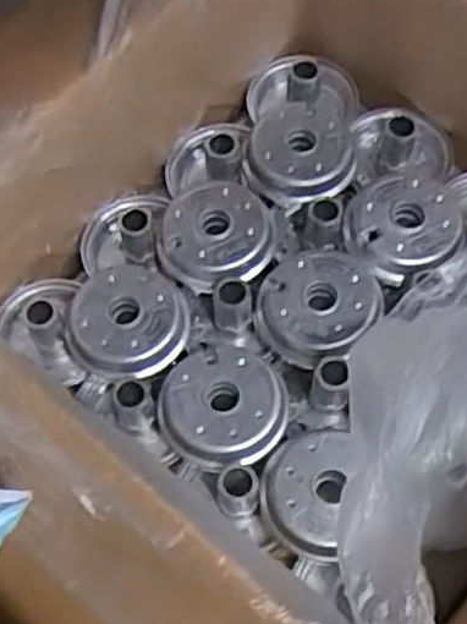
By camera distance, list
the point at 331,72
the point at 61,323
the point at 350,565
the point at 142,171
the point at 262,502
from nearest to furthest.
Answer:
1. the point at 350,565
2. the point at 262,502
3. the point at 61,323
4. the point at 142,171
5. the point at 331,72

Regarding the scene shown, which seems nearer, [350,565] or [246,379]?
[350,565]

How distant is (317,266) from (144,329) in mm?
135

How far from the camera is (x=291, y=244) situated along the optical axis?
684 millimetres

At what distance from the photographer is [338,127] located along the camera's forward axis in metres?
0.68

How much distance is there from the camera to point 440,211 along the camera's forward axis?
25.34 inches

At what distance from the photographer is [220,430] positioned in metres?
0.56

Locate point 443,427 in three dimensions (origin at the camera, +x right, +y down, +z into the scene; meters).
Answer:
(0.115, 0.064, 0.453)

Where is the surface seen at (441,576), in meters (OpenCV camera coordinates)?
(0.141, 0.179, 0.546)

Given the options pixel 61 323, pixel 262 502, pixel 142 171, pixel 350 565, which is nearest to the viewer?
pixel 350 565

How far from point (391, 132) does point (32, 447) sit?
0.39 metres

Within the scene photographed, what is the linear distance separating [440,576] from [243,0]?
453mm

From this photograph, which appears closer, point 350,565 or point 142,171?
point 350,565

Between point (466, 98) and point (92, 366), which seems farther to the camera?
point (466, 98)

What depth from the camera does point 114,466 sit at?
0.46m

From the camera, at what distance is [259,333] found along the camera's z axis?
25.47 inches

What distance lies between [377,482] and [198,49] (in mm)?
391

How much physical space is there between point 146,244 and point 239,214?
2.97 inches

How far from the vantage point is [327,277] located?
24.11 inches

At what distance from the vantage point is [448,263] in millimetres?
611

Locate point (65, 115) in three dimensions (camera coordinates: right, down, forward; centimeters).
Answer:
(-11.4, -13.1, 58.0)

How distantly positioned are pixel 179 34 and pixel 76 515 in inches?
14.03

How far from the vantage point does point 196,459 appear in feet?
1.86
